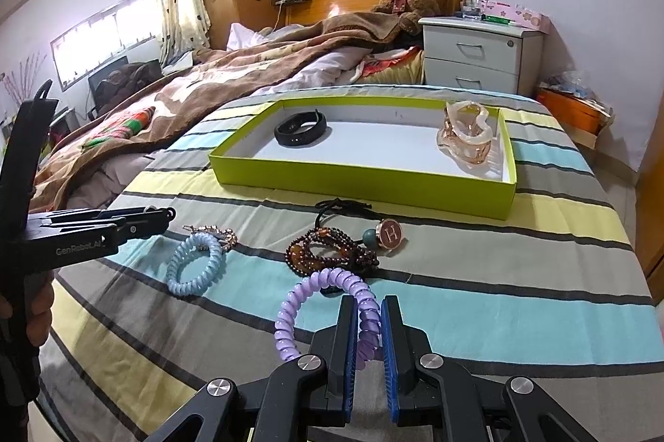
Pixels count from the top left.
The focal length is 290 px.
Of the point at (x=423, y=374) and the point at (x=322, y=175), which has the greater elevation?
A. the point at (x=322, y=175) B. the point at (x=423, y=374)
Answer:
B
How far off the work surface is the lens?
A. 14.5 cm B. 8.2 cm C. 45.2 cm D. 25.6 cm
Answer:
A
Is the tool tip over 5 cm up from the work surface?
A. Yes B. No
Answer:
B
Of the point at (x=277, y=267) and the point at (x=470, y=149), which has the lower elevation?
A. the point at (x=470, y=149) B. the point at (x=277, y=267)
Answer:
B
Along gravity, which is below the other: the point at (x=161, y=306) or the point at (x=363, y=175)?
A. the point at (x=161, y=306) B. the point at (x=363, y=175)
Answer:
A
